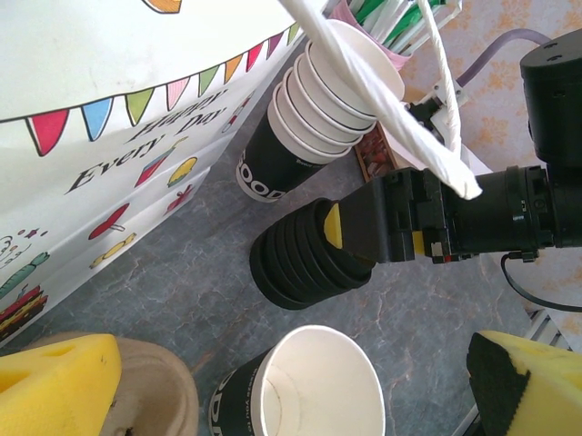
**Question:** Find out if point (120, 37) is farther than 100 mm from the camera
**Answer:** No

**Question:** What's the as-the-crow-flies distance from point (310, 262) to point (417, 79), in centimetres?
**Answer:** Roughly 58 cm

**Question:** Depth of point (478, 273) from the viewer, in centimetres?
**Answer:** Roughly 57 cm

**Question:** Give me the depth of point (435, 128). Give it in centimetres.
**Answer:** Roughly 27 cm

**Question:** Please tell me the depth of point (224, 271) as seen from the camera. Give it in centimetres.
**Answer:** Roughly 33 cm

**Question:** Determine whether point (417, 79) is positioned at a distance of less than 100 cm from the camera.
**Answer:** Yes

